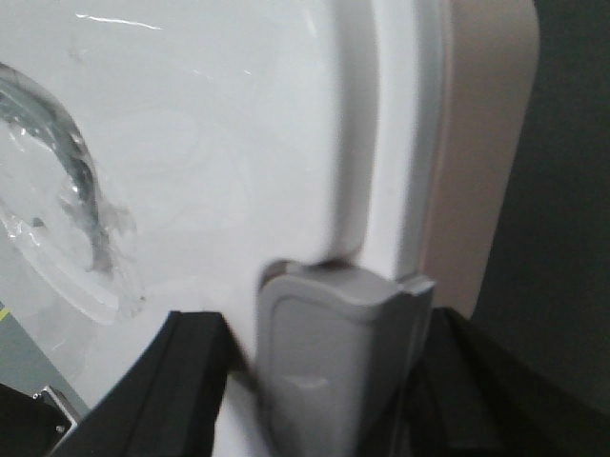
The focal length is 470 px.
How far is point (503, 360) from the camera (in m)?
0.09
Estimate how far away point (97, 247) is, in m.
0.14
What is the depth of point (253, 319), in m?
0.10
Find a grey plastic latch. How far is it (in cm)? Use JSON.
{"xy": [341, 328], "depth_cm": 7.8}
